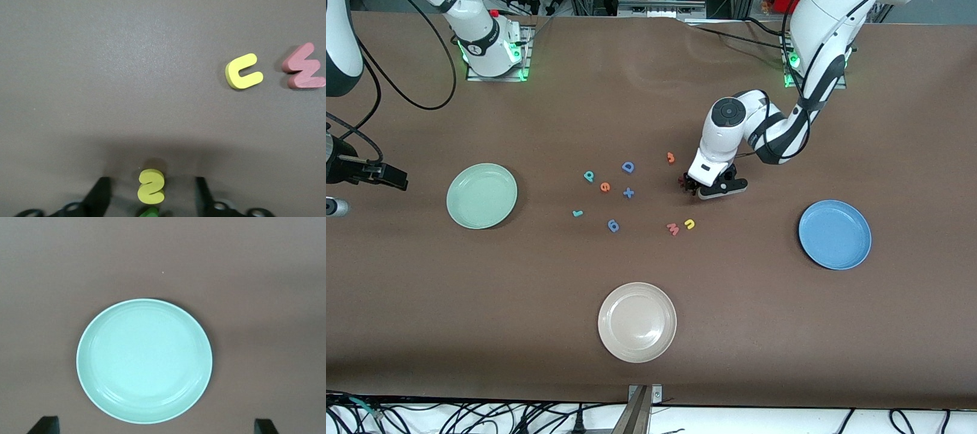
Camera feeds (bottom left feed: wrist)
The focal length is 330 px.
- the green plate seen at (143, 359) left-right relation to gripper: left
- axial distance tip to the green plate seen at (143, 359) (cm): 33.6
